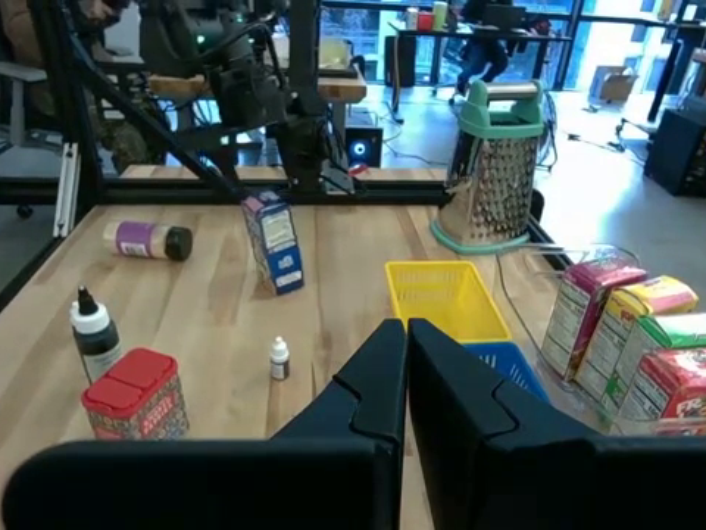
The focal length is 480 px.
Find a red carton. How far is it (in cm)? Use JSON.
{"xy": [134, 405], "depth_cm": 35.5}
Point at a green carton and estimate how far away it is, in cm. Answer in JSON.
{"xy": [697, 330], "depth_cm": 38.5}
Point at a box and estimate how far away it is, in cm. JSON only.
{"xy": [593, 277], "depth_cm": 45.7}
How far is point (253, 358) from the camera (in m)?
0.515
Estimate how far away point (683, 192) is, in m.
3.124
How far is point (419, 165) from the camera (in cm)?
306.6
